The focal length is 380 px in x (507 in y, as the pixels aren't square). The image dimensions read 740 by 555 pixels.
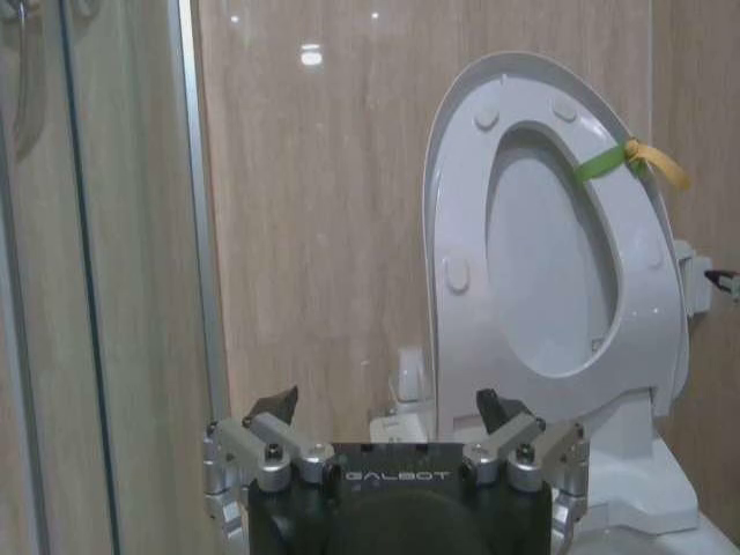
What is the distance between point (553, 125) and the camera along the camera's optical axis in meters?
0.630

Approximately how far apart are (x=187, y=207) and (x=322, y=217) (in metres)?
0.286

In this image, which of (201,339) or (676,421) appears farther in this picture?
(676,421)

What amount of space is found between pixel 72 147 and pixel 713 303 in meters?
1.226

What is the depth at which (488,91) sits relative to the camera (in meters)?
0.649

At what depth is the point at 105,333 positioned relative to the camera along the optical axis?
0.491 meters

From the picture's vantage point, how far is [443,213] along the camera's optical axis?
580mm

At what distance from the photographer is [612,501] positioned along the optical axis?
0.559m

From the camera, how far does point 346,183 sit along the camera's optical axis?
0.890m

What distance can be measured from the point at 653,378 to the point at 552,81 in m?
0.405

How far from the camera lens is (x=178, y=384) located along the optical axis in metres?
0.743

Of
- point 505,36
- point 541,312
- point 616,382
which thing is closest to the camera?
point 616,382

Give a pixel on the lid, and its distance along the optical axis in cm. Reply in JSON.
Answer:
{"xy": [544, 266], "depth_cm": 64.1}

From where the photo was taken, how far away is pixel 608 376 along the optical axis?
558 millimetres

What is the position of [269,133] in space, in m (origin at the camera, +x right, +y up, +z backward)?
(-0.235, 0.259, -0.875)

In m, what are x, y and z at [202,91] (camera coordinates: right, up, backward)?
(-0.381, 0.323, -0.852)

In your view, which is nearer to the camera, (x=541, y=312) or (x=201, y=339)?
(x=541, y=312)

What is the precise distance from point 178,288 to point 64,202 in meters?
0.327
